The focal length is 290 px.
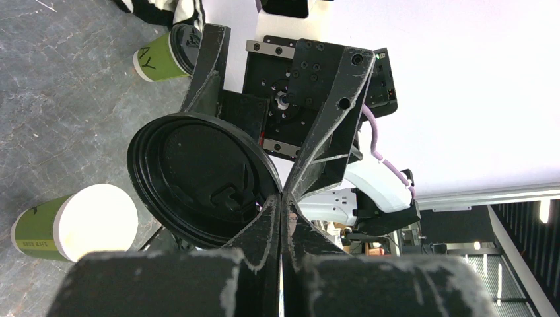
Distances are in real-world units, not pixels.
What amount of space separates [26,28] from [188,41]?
0.700 ft

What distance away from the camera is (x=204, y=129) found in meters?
0.145

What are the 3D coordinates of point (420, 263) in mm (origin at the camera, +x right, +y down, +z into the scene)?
(15, 12, 32)

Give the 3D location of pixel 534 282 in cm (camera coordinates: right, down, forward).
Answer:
(301.5, 149.1, 341.7)

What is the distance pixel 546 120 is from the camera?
0.680m

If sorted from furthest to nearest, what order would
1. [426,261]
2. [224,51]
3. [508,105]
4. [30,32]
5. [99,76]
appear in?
[508,105] → [99,76] → [30,32] → [224,51] → [426,261]

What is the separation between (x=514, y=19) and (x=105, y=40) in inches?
31.55

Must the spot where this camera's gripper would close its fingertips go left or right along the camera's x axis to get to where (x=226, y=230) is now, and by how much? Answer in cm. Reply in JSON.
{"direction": "left", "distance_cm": 3.5}

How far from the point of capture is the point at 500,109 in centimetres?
69.2

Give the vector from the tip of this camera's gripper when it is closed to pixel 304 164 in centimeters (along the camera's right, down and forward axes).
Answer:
(1.4, -1.5, 2.4)

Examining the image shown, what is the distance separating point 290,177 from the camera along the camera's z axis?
0.168 m

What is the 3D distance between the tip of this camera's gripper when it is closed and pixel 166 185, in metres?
0.076

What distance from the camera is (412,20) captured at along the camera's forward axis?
0.641 m

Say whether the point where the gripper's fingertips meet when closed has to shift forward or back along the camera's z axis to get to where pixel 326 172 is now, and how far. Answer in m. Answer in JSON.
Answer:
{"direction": "forward", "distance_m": 0.071}

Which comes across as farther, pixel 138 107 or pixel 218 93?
pixel 138 107

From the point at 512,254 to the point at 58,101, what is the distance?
475.9 centimetres

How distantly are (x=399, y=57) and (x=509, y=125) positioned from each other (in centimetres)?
32.7

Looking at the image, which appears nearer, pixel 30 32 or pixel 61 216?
pixel 61 216

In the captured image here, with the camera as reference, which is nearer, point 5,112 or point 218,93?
point 218,93

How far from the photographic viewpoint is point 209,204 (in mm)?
176

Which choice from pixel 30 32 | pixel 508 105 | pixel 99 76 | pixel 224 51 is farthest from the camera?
pixel 508 105

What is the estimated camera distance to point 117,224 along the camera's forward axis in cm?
32.7

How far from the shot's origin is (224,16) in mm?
735

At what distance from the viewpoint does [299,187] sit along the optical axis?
175 mm

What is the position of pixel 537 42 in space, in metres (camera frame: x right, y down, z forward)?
(0.544, -0.251, 0.609)

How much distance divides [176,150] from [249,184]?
4.5 centimetres

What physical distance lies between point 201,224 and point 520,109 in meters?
0.815
